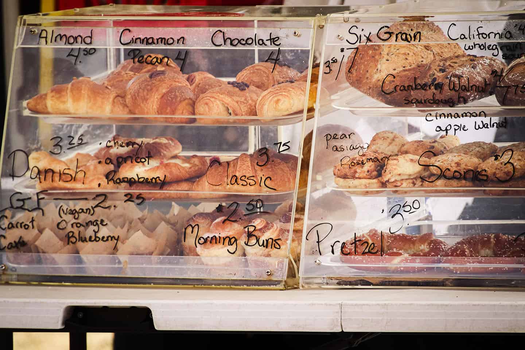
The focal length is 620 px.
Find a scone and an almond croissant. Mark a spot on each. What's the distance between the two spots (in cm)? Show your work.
Scone: pixel (452, 164), depth: about 91.9 cm
Almond croissant: pixel (78, 100), depth: about 95.0 cm
Offset in the image plane: about 57.5 cm
Depth offset = 95.0 - 91.9 = 3.1 cm
Distance = sqrt(offset in the image plane^2 + depth offset^2) = sqrt(57.5^2 + 3.1^2) = 57.6 cm
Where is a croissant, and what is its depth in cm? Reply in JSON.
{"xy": [250, 174], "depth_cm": 93.8}
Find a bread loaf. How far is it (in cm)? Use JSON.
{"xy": [395, 57], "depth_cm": 93.6}
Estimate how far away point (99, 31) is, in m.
0.965
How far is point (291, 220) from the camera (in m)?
0.919
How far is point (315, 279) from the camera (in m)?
0.923
